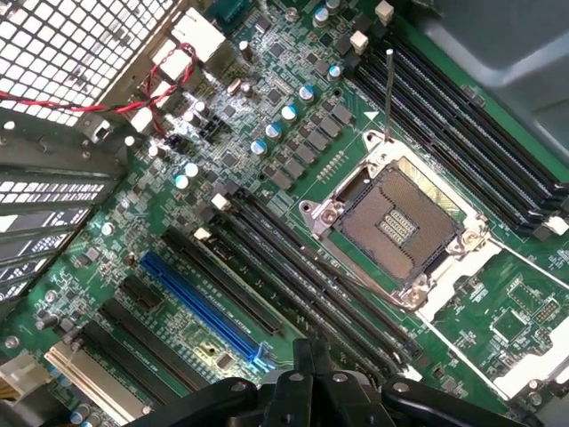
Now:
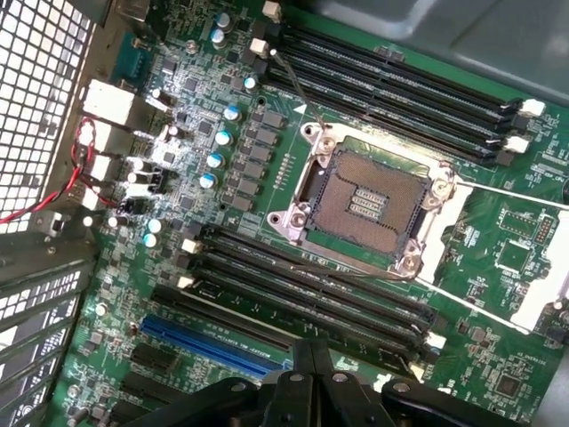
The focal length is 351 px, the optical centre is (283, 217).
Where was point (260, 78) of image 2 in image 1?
[345, 71]
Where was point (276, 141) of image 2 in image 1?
[336, 135]
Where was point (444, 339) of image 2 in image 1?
[420, 376]
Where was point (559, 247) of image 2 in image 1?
[565, 333]
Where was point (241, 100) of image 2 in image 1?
[318, 83]
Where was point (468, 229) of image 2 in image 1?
[479, 285]
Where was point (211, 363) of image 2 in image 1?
[192, 318]
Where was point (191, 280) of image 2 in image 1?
[208, 234]
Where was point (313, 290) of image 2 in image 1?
[316, 286]
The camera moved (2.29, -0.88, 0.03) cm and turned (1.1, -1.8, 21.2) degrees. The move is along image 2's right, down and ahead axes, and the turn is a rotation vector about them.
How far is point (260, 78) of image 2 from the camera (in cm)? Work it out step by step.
Match in image 1: (345, 71)
Lens distortion: small
Without the rotation = (345, 71) rotated by (-1.1, 1.8, -21.2) degrees = (300, 64)
Disparity in x = 300 - 260 = 40 px
Pixels from centre = 300 - 283 = 17 px
Depth = (focal length * move right - pixels from centre * move ahead) / disparity = (351 * 2.29 - 17 * 0.03) / 40 = (803.79 - 0.51) / 40 = 803.28 / 40 = 20.1 cm
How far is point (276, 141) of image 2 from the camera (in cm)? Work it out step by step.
Match in image 1: (336, 135)
Lens distortion: small
Without the rotation = (336, 135) rotated by (-1.1, 1.8, -21.2) degrees = (315, 126)
Disparity in x = 315 - 276 = 39 px
Pixels from centre = 315 - 283 = 32 px
Depth = (focal length * move right - pixels from centre * move ahead) / disparity = (351 * 2.29 - 32 * 0.03) / 39 = (803.79 - 0.96) / 39 = 802.83 / 39 = 20.6 cm
